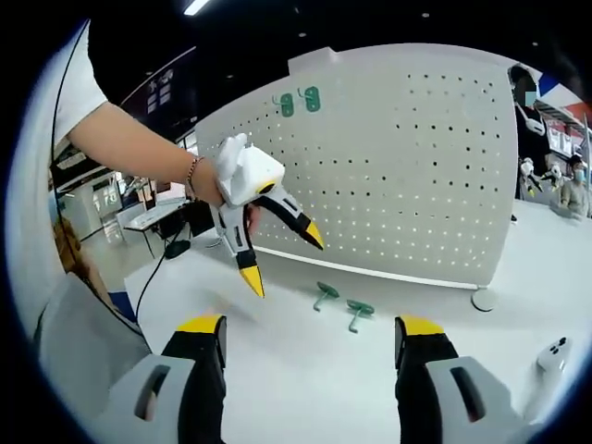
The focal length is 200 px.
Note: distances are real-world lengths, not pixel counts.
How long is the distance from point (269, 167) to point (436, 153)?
22.3 cm

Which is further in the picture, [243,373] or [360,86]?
[360,86]

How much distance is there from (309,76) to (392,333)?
41.1cm

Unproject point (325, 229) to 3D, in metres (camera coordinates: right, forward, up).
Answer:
(0.034, 0.364, -0.005)

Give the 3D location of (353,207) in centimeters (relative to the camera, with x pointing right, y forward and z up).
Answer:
(7.7, 31.6, 3.2)

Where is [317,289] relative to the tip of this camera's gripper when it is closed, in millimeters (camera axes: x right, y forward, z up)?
(8, 204, -55)

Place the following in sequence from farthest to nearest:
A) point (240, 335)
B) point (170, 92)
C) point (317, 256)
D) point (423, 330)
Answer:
point (170, 92), point (317, 256), point (240, 335), point (423, 330)

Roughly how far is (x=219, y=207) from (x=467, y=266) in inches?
15.63

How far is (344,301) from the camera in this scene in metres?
0.297

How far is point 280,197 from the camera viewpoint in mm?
288

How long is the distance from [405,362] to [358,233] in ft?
0.916

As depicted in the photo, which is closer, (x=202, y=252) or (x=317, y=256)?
(x=317, y=256)

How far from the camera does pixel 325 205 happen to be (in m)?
0.344

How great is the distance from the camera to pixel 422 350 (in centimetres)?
6.1

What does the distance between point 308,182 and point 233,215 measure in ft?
0.502

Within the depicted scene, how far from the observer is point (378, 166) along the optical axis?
10.50 inches

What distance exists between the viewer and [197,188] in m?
0.251

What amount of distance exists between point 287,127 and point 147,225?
23.84 inches

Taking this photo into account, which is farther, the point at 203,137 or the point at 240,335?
the point at 203,137

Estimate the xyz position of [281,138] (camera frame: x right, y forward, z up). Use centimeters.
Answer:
(-4.6, 33.1, 16.3)

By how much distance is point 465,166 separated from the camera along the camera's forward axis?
0.637ft

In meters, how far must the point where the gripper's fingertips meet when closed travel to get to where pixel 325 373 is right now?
0.130

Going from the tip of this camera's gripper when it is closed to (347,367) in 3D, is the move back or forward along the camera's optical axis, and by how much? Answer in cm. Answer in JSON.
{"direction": "forward", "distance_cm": 5.8}

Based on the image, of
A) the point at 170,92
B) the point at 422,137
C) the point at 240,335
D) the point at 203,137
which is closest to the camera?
the point at 422,137

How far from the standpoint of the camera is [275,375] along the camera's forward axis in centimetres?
18.5

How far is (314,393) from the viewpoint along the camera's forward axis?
15.8cm

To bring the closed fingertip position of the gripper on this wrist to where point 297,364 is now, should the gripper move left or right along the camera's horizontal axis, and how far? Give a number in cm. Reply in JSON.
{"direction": "left", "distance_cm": 2.3}
